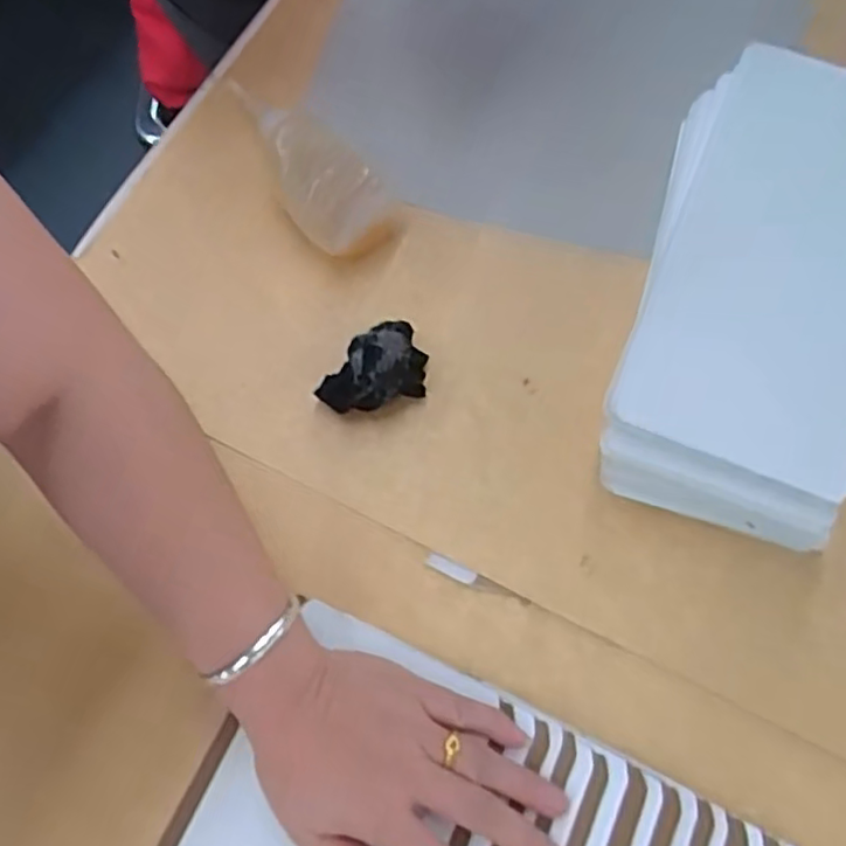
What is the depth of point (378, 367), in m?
0.436
